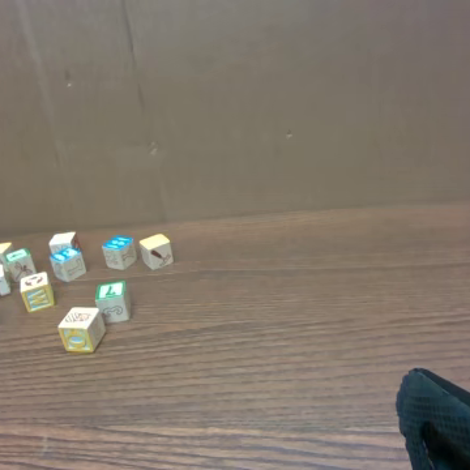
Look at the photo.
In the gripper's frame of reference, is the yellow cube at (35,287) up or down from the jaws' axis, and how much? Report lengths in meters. Shift 0.179 m down.
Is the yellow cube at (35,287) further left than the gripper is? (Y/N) Y.
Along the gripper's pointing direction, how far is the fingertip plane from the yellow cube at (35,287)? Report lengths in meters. That'd be 0.330 m.
